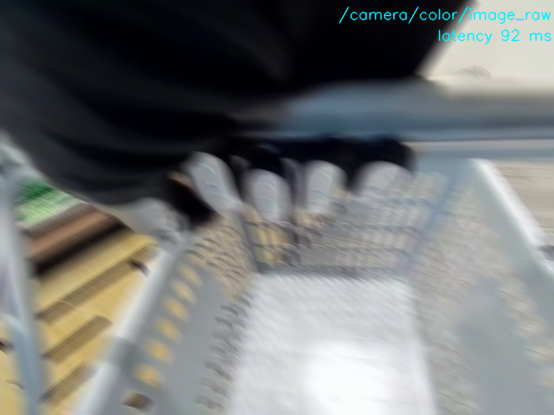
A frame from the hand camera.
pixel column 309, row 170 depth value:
0.079 meters
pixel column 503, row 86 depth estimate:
0.067 meters
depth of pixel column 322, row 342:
0.302 meters
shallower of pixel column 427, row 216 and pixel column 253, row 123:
Pixel column 253, row 123
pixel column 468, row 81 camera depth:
0.069 meters
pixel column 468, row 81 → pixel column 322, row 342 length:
0.295 meters
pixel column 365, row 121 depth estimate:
0.074 meters
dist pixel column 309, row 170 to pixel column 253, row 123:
0.022 meters
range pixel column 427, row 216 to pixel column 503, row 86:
0.226 meters
